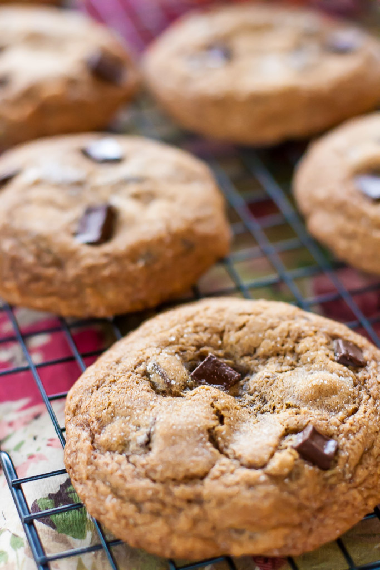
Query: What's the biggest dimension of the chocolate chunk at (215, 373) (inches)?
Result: About 0.5 inches.
